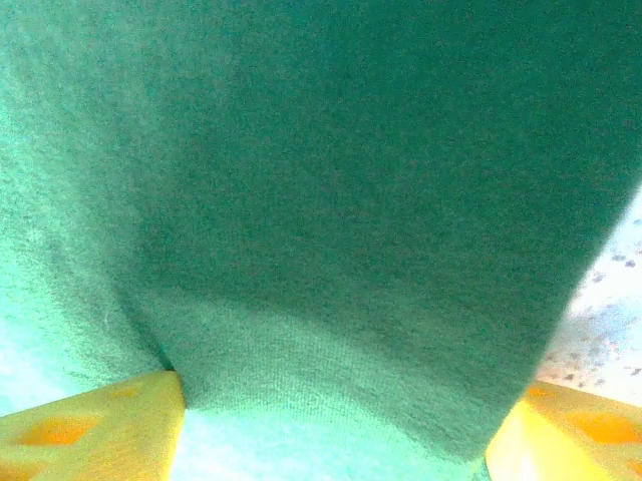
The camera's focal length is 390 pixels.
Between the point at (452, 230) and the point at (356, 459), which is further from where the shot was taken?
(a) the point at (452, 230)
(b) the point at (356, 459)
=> b
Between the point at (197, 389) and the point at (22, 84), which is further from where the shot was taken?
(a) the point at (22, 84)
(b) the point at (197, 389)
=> b
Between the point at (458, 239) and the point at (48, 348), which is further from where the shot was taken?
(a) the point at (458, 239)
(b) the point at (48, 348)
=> b
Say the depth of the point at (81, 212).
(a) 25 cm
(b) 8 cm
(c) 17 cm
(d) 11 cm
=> b
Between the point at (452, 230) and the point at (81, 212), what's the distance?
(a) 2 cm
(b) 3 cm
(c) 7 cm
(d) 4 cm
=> c
